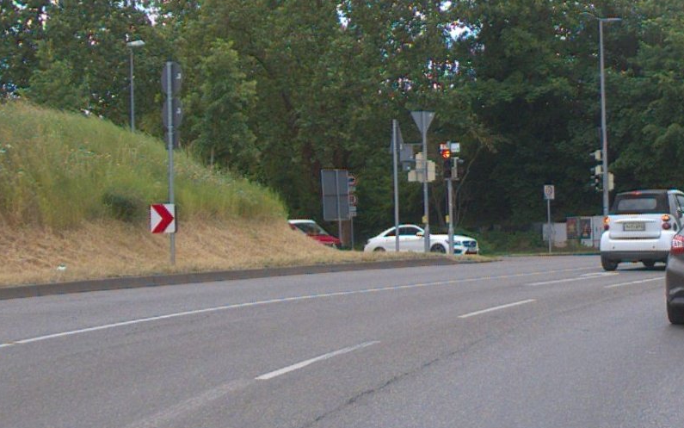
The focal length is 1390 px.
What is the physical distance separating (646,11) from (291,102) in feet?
58.2

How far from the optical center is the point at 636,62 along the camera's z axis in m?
62.5

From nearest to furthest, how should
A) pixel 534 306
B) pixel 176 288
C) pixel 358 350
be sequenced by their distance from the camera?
pixel 358 350 < pixel 534 306 < pixel 176 288

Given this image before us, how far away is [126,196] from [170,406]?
63.4ft

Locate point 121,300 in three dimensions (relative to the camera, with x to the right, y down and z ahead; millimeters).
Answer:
(-3078, 1163, 19896)

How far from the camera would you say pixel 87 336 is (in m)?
14.8

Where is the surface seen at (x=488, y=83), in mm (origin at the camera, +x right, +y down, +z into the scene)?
(6848, -5784, 64661)

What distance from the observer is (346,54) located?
2383 inches

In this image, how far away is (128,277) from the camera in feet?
75.3

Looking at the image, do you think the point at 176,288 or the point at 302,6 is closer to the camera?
the point at 176,288

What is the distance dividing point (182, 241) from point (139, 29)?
29.1 metres

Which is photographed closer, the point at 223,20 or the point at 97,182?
the point at 97,182

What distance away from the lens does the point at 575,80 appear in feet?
215

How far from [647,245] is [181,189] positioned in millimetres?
10623

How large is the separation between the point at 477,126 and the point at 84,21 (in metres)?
20.2

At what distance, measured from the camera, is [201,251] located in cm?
3021

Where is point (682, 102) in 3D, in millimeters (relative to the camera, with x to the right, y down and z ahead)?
(14851, -4631, 59651)

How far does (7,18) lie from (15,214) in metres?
26.5

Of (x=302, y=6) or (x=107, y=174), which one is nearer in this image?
(x=107, y=174)

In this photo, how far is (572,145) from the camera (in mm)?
65670

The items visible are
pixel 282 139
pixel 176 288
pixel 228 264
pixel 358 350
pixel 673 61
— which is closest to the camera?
pixel 358 350

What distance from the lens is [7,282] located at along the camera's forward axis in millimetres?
20909

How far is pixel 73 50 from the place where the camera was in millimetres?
50450
